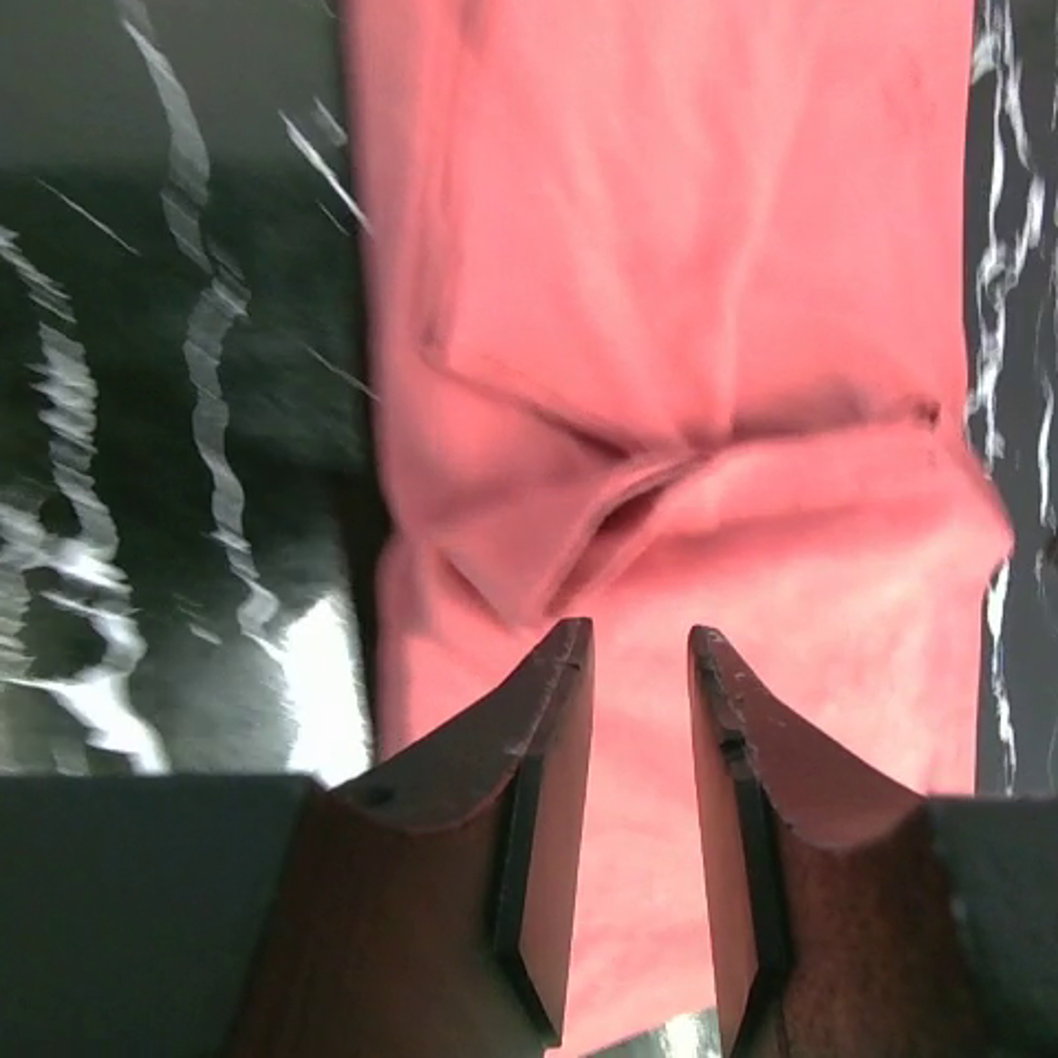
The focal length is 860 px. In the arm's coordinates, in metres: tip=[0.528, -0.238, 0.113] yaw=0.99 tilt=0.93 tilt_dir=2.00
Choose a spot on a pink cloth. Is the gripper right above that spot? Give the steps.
Pink cloth: pixel (664, 221)
Where the gripper would land: (493, 594)
Error right in the picture: about 0.060 m
Error up in the picture: about 0.094 m
Picture right, in the arm's axes = (cos(yaw), sin(yaw)) = (cos(0.99), sin(0.99)) = (0.549, 0.836)
Picture up, in the arm's axes = (-sin(yaw), cos(yaw)) = (-0.836, 0.549)
Move = error right * picture right + error up * picture up = 0.060 * (0.549, 0.836) + 0.094 * (-0.836, 0.549) = (-0.046, 0.102) m
Goal = tip + move = (0.528, -0.238) + (-0.046, 0.102) = (0.482, -0.136) m
Distance to move = sqrt((-0.046)^2 + 0.102^2) = 0.112 m
Lined up (within 0.02 m)? 0.112 >= 0.02, so no
